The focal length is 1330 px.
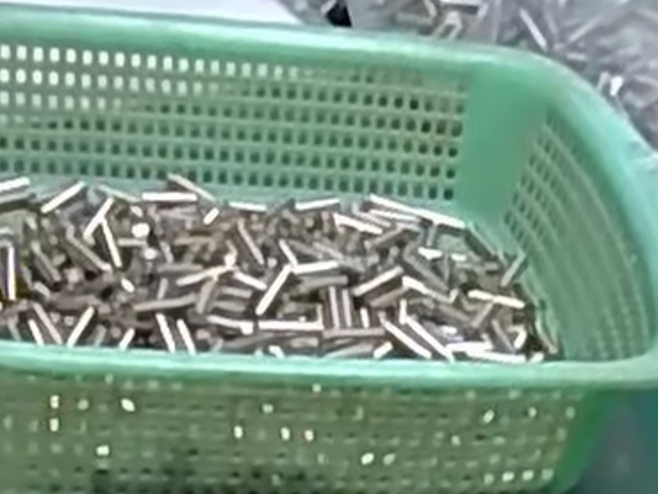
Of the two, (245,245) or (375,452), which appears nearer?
(375,452)

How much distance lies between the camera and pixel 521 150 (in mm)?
522

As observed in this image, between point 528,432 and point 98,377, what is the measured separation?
0.12 metres

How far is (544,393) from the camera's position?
14.32 inches

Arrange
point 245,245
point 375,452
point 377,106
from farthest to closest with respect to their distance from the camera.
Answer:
point 377,106, point 245,245, point 375,452

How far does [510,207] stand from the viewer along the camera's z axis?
53.5 centimetres

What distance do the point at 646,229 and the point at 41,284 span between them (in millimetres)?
201

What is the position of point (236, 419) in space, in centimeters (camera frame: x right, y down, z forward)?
(-2.5, 4.7, 36.1)

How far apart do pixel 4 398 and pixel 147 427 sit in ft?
0.12

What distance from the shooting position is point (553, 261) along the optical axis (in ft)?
1.59

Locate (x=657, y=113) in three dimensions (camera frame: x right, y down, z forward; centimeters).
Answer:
(13.4, -5.5, 53.8)

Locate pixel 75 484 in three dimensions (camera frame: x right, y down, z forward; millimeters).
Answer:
(-71, 66, 375)

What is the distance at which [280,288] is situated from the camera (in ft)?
1.41

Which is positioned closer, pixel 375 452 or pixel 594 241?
pixel 375 452

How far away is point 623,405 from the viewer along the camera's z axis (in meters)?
0.53

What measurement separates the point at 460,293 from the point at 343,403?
12.6 centimetres

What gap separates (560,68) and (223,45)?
0.13 meters

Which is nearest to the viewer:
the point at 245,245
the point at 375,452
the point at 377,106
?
the point at 375,452

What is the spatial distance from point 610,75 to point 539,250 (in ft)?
0.28

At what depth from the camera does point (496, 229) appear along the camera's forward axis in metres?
0.54

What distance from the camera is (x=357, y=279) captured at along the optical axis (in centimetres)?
44.2

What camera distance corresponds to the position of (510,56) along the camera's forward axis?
53.1 centimetres
